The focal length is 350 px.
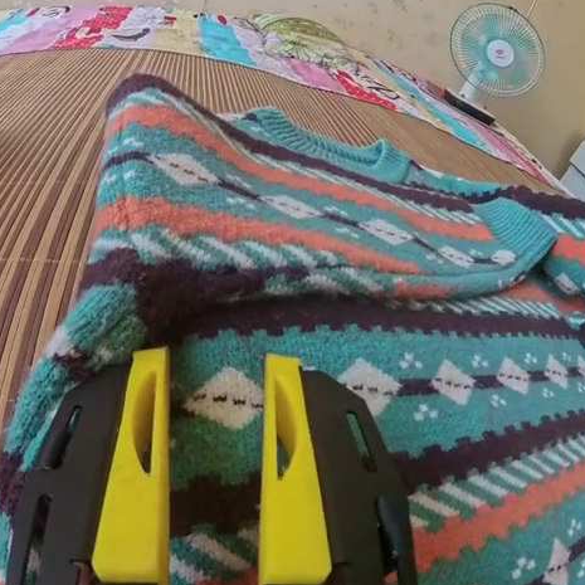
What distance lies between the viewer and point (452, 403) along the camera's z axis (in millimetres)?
266

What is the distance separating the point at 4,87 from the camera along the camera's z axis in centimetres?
45.2

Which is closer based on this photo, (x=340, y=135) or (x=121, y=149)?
(x=121, y=149)

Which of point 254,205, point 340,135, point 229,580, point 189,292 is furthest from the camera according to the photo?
point 340,135

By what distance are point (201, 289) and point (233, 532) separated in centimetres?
14.9

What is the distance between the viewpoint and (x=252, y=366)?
0.711 feet

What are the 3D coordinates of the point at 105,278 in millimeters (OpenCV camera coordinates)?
(-110, -12, 193)

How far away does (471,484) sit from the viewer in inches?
8.60

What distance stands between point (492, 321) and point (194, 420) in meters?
0.341

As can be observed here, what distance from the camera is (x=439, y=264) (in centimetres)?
37.7

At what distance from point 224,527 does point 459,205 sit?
0.527 metres

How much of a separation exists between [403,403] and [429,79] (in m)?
2.114

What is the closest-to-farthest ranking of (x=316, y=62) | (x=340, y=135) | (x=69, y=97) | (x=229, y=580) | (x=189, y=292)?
(x=229, y=580) < (x=189, y=292) < (x=69, y=97) < (x=340, y=135) < (x=316, y=62)

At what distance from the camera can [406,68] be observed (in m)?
1.742

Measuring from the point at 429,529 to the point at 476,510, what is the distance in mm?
49

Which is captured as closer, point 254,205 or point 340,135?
point 254,205

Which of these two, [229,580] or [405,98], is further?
[405,98]

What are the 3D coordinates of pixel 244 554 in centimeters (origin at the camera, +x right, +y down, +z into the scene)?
(-1.9, 12.8, 14.3)

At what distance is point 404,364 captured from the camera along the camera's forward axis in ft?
0.896

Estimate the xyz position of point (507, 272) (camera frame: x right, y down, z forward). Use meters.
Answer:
(0.281, -0.036, 0.429)

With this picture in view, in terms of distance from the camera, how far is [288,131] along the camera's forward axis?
48.9cm

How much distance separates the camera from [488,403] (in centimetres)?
28.6

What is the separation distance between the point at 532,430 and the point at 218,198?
13.97 inches
